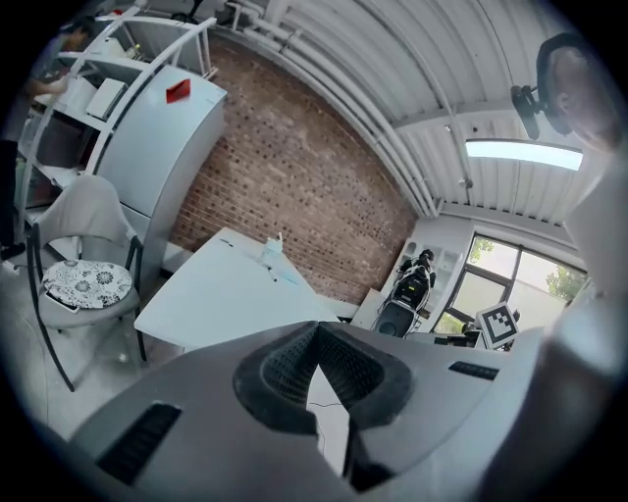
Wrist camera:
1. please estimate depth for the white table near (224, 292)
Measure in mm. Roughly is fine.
About 377 mm.
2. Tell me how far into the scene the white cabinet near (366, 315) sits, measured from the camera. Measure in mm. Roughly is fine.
About 2254 mm.
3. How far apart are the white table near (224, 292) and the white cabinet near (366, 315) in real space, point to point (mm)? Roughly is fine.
About 2370 mm.
